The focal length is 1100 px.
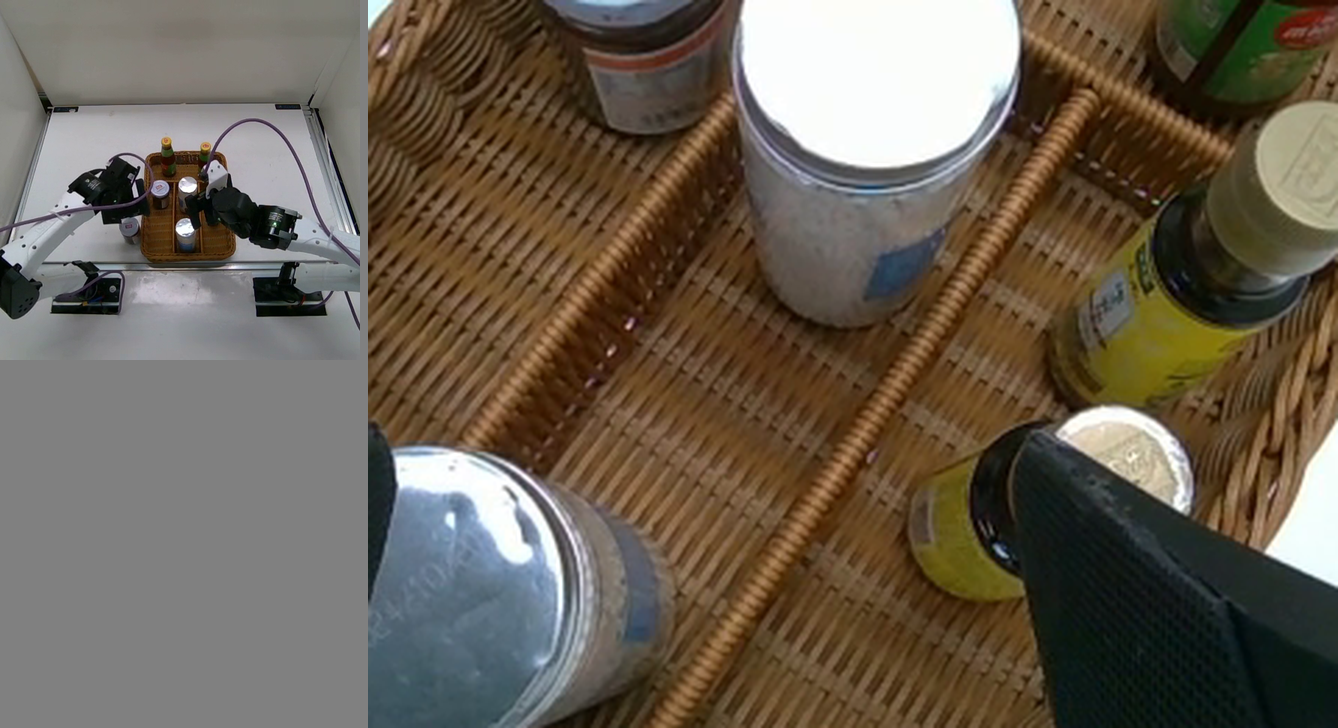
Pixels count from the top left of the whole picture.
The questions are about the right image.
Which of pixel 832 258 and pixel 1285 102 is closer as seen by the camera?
pixel 832 258

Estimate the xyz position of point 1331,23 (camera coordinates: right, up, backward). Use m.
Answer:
(0.130, 0.093, -0.307)

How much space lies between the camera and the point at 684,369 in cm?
35.6

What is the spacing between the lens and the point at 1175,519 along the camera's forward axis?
11.4cm

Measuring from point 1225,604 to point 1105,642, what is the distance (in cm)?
2.5

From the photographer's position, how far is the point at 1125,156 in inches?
13.92

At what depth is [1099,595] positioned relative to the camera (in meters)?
0.116

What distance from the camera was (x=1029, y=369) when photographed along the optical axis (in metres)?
0.364

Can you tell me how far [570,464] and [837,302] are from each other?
4.07 inches

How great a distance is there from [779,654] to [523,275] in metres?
0.150

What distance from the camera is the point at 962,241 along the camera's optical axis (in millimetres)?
370

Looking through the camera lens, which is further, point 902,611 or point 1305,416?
point 902,611

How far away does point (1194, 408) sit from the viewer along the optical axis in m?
0.362

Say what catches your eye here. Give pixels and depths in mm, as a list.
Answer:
- gold cap (1132, 452): 204 mm
- tan cap (1314, 179): 217 mm

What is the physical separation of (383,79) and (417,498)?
173 millimetres

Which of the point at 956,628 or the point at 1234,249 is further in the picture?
the point at 956,628

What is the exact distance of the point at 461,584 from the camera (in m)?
0.193

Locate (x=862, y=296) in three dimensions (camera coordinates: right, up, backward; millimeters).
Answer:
(2, 19, -315)
